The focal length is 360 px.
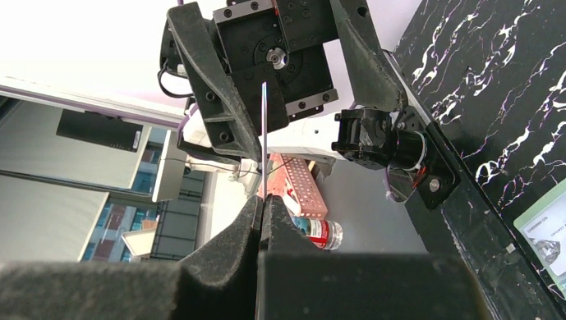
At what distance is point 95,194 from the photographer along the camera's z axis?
118.99 inches

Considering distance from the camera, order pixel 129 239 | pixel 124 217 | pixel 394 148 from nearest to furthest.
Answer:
pixel 394 148
pixel 129 239
pixel 124 217

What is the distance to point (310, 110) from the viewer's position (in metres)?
0.276

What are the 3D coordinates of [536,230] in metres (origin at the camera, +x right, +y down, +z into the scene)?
(0.255, 0.071, 0.355)

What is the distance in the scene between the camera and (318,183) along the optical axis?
994 mm

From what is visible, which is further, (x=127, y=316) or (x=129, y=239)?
(x=129, y=239)

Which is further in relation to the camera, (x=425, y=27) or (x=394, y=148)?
(x=425, y=27)

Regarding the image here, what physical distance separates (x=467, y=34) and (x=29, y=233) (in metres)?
3.135

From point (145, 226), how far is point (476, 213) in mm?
2708

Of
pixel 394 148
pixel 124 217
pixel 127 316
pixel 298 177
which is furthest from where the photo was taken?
pixel 124 217

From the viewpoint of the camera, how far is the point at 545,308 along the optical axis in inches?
13.68

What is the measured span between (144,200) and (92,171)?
0.542m

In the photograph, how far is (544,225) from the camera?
349 mm

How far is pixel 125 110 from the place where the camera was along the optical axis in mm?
799

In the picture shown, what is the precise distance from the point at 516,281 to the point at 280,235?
0.400 meters

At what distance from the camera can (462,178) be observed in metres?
0.487

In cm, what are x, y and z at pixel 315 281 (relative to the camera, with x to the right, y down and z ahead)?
(0.3, 1.1, 3.2)

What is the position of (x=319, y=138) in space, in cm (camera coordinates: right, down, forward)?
(5.7, -3.4, 54.8)

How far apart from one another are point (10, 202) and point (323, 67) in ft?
10.933

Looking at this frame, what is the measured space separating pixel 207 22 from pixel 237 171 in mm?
1306

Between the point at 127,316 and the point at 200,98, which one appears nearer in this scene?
the point at 127,316

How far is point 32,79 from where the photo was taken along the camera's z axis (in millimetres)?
765

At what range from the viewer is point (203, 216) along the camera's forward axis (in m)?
2.776
